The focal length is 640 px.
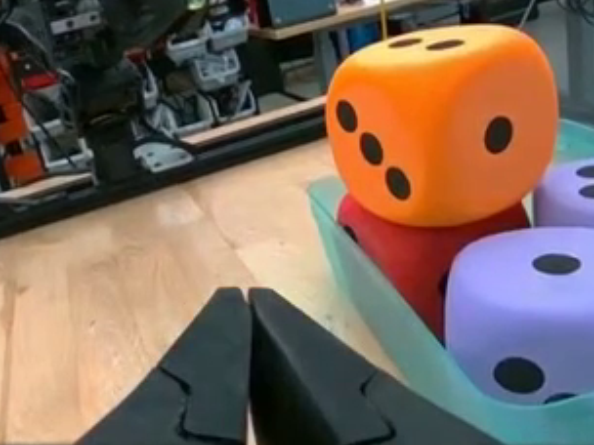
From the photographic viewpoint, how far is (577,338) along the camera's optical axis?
0.231 metres

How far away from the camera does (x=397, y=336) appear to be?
32.6 centimetres

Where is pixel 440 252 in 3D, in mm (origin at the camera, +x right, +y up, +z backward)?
(65, -14, -312)

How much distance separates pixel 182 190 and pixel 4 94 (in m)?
2.050

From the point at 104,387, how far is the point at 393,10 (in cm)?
213.4

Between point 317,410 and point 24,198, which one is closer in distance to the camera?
point 317,410

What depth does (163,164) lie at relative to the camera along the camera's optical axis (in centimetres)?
70.5

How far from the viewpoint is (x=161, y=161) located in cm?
71.3

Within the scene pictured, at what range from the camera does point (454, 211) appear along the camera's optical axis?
30.1cm

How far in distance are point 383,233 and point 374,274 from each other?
2.1cm

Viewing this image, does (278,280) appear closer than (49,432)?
No

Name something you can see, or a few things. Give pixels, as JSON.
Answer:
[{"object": "tray", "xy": [471, 418]}]

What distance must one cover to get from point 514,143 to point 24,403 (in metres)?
0.317

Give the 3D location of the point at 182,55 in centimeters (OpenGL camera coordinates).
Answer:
(-40.0, 58.3, -216.8)

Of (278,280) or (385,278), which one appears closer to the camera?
(385,278)

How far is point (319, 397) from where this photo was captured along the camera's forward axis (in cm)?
6.9

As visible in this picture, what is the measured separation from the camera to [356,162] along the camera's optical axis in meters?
0.334

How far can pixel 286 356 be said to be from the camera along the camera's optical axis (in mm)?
80
